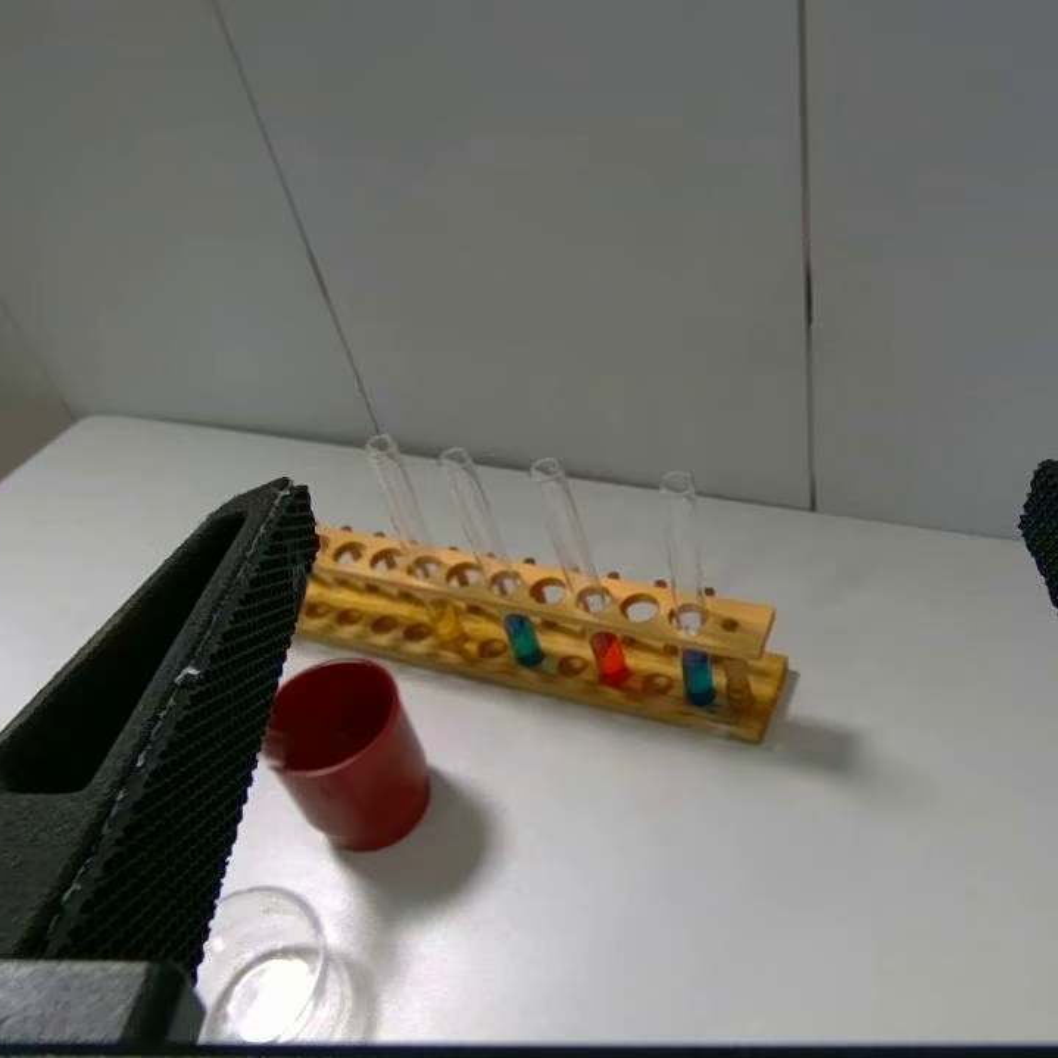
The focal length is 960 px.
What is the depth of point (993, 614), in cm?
62.0
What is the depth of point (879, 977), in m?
0.46
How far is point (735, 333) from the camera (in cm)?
64.4
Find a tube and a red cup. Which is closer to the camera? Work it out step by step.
Tube: at (592, 599), depth ~ 57.1 cm
Red cup: at (349, 790), depth ~ 51.5 cm
Depths: 51.5 < 57.1
Closer: red cup
